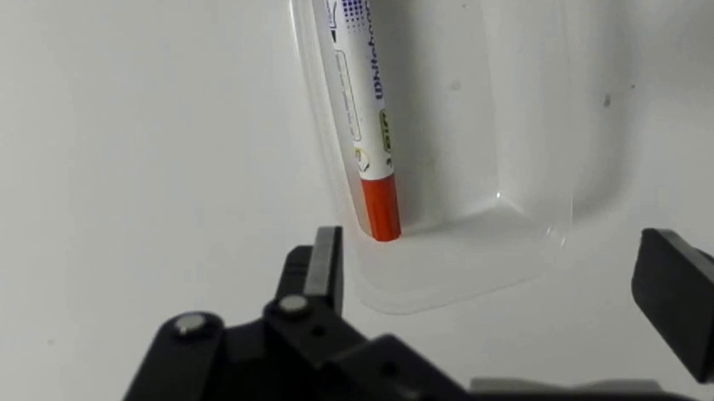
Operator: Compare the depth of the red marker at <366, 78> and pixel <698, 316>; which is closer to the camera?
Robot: Pixel <698, 316>
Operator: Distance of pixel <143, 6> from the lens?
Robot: 10.5 inches
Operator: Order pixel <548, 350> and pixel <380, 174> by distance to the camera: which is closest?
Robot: Pixel <380, 174>
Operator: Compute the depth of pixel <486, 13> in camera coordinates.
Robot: 11.7 inches
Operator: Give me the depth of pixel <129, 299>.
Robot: 12.4 inches
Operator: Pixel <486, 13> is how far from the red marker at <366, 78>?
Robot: 2.7 inches
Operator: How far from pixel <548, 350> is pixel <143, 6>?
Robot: 11.8 inches
